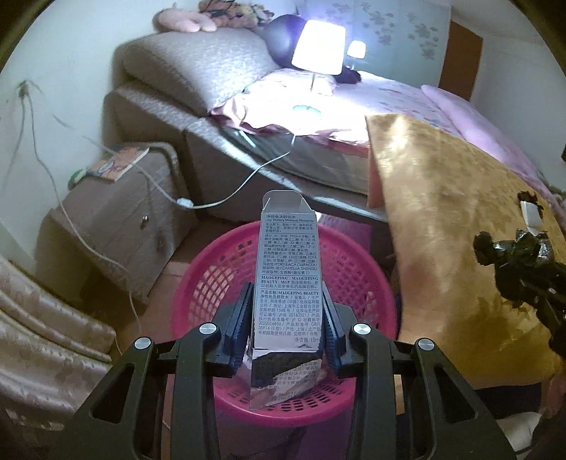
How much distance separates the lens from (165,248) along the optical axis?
30.23 inches

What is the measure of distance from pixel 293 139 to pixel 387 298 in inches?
23.27

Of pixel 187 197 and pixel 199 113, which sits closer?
pixel 199 113

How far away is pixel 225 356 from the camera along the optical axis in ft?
0.225

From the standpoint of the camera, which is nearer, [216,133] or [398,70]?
[216,133]

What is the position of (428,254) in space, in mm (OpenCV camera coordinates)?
(132, 18, 165)

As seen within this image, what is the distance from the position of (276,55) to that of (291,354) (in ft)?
4.951

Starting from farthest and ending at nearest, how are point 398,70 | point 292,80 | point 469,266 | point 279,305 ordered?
point 398,70 → point 292,80 → point 469,266 → point 279,305

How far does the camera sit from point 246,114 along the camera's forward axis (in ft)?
2.240

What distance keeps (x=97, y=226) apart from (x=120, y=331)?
18.11 inches

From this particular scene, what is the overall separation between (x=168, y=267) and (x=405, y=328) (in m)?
0.883

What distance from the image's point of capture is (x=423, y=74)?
2127mm

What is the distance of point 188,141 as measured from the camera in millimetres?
656

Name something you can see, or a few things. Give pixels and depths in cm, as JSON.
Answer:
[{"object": "makeup remover box", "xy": [288, 280], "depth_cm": 10.2}, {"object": "pink basket", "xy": [368, 283], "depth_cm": 21.2}]

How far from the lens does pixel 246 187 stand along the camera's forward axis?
738 mm

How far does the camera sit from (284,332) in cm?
8.9

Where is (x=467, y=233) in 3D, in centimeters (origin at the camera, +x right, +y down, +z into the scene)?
(19.0, -0.2, 16.6)
